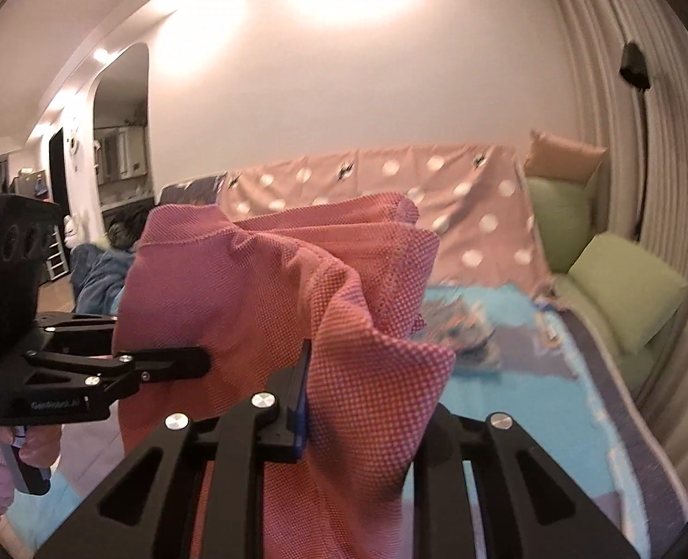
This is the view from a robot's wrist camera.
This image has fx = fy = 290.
Which has more distance from the camera: point [201, 96] or point [490, 146]?
Answer: Point [201, 96]
Which has more distance from the camera: point [270, 145] or point [575, 341]?
Answer: Point [270, 145]
Along the viewing direction, how far away is point [324, 163]? A rough figure will do. Write numbers in words.
Answer: One hundred twenty-three centimetres
